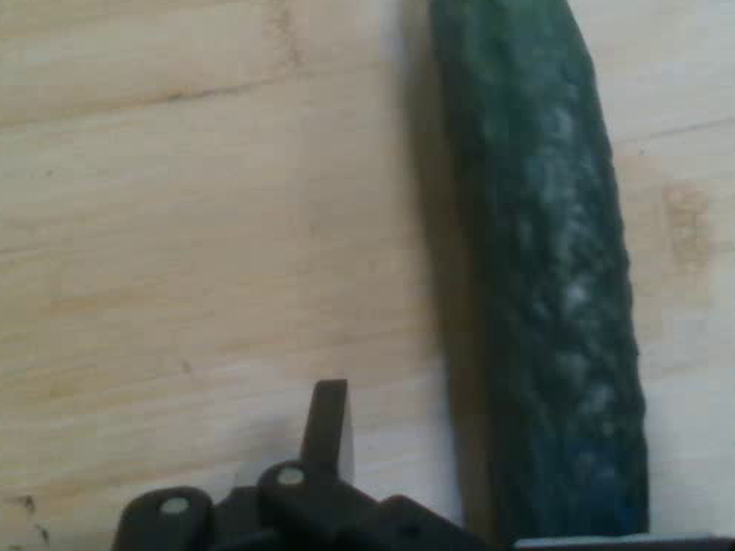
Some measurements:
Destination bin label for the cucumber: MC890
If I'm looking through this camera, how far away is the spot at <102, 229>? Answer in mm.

The depth is 221 mm.

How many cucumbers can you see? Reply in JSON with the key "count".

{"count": 1}

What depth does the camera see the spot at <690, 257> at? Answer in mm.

227 mm.

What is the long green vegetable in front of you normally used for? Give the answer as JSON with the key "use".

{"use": "eating, for example sliced in salads"}

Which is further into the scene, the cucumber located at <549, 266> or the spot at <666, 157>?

That's the spot at <666, 157>.

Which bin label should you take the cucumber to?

Bin MC890

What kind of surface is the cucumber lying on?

It is lying on a light-coloured wooden surface.

